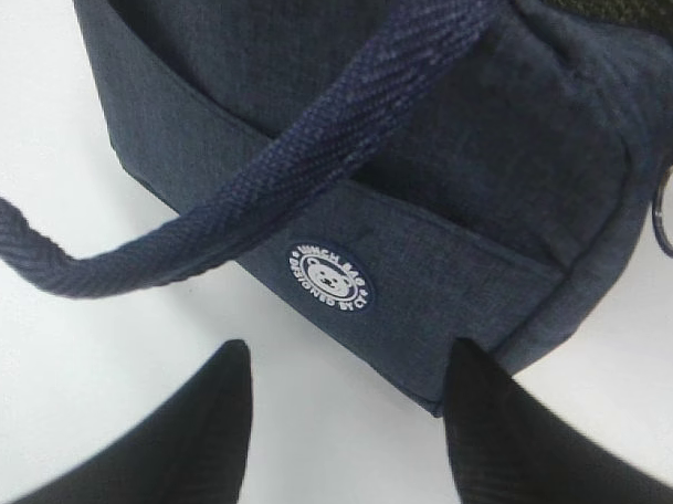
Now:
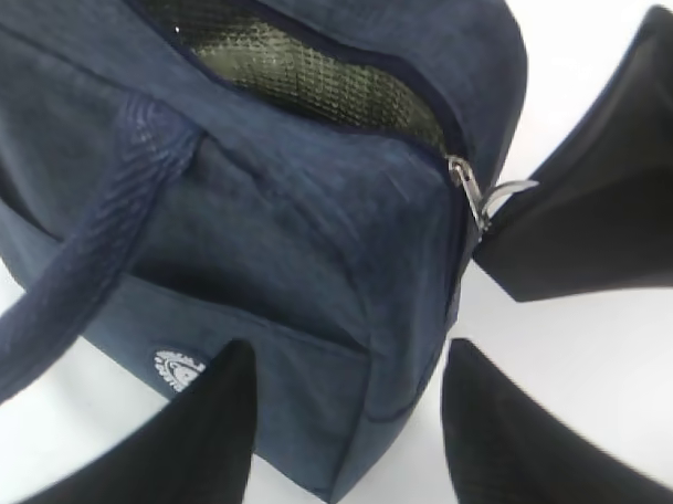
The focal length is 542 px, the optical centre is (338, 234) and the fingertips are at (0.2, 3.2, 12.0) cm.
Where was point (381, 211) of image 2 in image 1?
[664, 115]
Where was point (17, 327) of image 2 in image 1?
[236, 206]
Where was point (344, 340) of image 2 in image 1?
[539, 256]
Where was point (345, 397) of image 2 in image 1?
[510, 314]
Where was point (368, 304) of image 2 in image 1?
[619, 218]
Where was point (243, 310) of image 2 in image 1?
[428, 210]
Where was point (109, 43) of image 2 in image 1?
out of view
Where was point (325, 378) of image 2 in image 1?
[499, 293]
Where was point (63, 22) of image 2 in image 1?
out of view
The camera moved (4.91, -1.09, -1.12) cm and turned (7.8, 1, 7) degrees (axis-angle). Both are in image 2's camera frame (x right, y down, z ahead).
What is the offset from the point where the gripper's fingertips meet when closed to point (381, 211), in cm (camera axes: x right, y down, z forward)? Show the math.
Match in image 1: (664, 115)
Lens distortion: small
Corrected for the turn = (664, 115) rotated by (-7.8, -1, -7) degrees = (632, 155)
Shift in x = 632 - 381 = 251 px
Pixels from centre = 632 - 338 = 294 px
Depth = (focal length * move right - pixels from centre * move ahead) / shift = (542 * 4.91 - 294 * (-1.12)) / 251 = (2661.22 - (-329.28)) / 251 = 2990.5 / 251 = 11.9 cm
Right of the camera = (x - centre x) * depth / focal length = (381 - 338) * 11.9 / 542 = 0.9 cm
Down from the camera = (y - centre y) * depth / focal length = (211 - 234) * 11.9 / 542 = -0.5 cm
From the fingertips = (right, down, depth) - fingertips = (0.9, -0.5, 11.9) - (0.2, 3.2, 12.0) = (0.7, -3.7, -0.1) cm
Would the fingertips close on that exact spot? no
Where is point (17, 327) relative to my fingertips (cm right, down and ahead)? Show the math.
Match in image 1: (236, 206)
Lens distortion: small
Corrected for the turn = (236, 206) rotated by (-7.8, -1, -7) degrees = (228, 293)
Shift in x = 228 - 17 = 211 px
Pixels from centre = 228 - 338 = -110 px
Depth = (focal length * move right - pixels from centre * move ahead) / shift = (542 * 4.91 - (-110) * (-1.12)) / 211 = (2661.22 - 123.2) / 211 = 2538.02 / 211 = 12.0 cm
Right of the camera = (x - centre x) * depth / focal length = (17 - 338) * 12.0 / 542 = -7.1 cm
Down from the camera = (y - centre y) * depth / focal length = (327 - 234) * 12.0 / 542 = 2.1 cm
From the fingertips = (right, down, depth) - fingertips = (-7.1, 2.1, 12.0) - (0.2, 3.2, 12.0) = (-7.3, -1.1, 0.0) cm
Would the fingertips close on that exact spot? no
